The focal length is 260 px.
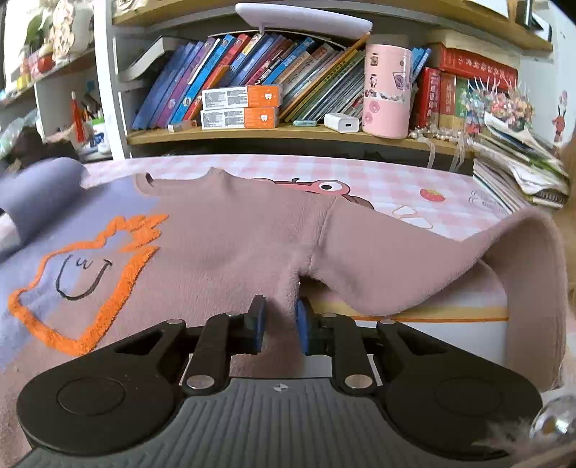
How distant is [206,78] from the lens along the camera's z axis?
466mm

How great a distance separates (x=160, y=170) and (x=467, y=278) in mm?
455

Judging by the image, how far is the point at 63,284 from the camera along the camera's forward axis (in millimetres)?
168

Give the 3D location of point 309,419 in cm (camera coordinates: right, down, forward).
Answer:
(0.6, 3.6, 4.5)

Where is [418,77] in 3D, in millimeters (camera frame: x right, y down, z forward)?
(269, -311, 395)

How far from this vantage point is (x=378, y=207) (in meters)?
0.284

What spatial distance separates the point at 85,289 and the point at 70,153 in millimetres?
629

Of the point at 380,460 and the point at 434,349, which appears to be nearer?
the point at 380,460

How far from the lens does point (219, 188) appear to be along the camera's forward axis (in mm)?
275

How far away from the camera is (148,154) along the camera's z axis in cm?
53.4

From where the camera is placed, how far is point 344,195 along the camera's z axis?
1.021 feet

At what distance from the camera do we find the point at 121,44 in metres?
0.413

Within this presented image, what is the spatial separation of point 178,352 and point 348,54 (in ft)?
1.712

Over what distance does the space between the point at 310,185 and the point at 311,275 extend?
19.0cm

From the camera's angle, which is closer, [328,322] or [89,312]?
[328,322]

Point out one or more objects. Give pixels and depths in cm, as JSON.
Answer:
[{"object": "pink checked table cover", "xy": [396, 180], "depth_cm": 35.1}, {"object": "sweatshirt", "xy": [223, 230], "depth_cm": 21.8}]

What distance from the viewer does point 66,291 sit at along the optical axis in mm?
162

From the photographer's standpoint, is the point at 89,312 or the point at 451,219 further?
the point at 451,219
